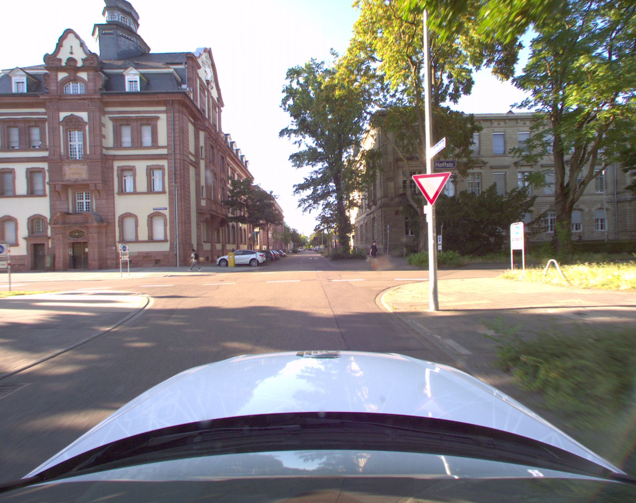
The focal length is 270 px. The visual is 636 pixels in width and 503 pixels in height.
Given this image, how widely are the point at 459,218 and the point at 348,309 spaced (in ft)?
75.2

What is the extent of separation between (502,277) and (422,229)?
856 cm

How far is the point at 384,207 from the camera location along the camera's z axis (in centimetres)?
3149

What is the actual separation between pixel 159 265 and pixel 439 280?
2308 centimetres

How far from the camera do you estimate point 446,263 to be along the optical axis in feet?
61.0

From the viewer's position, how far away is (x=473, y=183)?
34404mm

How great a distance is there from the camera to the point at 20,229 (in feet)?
77.5

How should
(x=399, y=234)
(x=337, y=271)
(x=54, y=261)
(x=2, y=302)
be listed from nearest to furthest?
(x=2, y=302)
(x=337, y=271)
(x=54, y=261)
(x=399, y=234)

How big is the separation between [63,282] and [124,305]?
12.6m

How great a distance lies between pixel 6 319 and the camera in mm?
6178

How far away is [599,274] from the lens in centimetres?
957

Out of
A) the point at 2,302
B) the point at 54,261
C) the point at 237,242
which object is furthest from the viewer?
the point at 237,242

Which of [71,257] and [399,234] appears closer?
[71,257]

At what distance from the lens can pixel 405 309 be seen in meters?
6.51

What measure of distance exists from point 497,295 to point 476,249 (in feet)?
60.2

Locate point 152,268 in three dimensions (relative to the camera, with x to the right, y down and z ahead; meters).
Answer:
(-14.70, 1.45, 23.54)

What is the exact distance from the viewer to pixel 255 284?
11.5 metres

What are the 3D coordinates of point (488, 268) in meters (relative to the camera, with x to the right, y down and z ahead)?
(10.77, 1.05, 17.11)

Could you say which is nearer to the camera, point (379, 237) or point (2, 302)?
point (2, 302)

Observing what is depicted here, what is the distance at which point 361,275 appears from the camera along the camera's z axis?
46.5 ft

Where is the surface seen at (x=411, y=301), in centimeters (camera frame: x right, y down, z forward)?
(259, 137, 746)

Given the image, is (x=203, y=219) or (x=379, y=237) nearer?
(x=203, y=219)

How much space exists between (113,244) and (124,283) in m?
13.2
